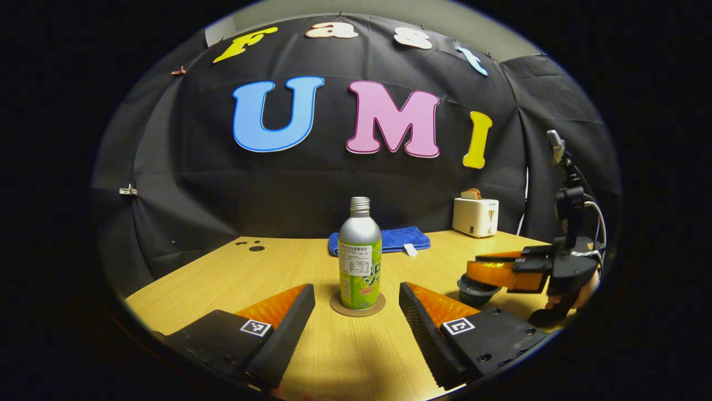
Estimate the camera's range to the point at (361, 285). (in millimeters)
The point at (361, 285) sits about 217 mm away.
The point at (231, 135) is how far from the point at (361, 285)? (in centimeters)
~61.0 cm
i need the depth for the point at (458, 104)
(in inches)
21.3 in from the camera.
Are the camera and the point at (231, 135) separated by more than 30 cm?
Yes.
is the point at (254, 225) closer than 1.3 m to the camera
Yes.
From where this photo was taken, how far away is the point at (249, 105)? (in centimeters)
Roughly 42.5 cm.
